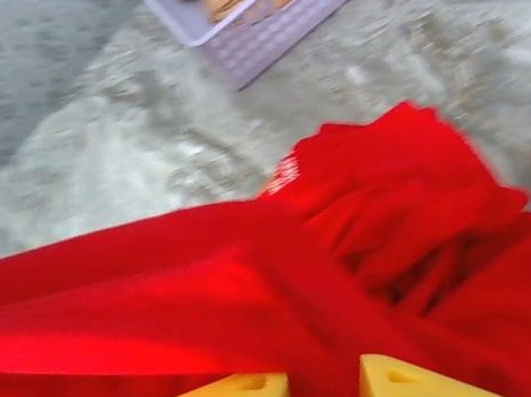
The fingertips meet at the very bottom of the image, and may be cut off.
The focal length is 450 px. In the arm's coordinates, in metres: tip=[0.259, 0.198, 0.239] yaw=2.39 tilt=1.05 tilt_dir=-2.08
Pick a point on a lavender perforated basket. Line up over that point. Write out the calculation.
Lavender perforated basket: at (240, 44)
Where the gripper would land: (326, 378)
Gap right in the image ≈ -0.154 m
Gap up in the image ≈ 0.368 m
Image right, in the arm's axes = (cos(yaw), sin(yaw)) = (cos(2.39), sin(2.39)) = (-0.731, 0.683)
Image up, in the arm's axes = (-sin(yaw), cos(yaw)) = (-0.683, -0.731)
Move = gap right × image right + gap up × image up = -0.154 × (-0.731, 0.683) + 0.368 × (-0.683, -0.731) = (-0.139, -0.374) m
Target = tip + move = (0.259, 0.198) + (-0.139, -0.374) = (0.120, -0.176) m
Distance to move = √((-0.139)² + (-0.374)²) = 0.399 m
Already lined up (within 0.02 m)? 0.399 ≥ 0.02, so no
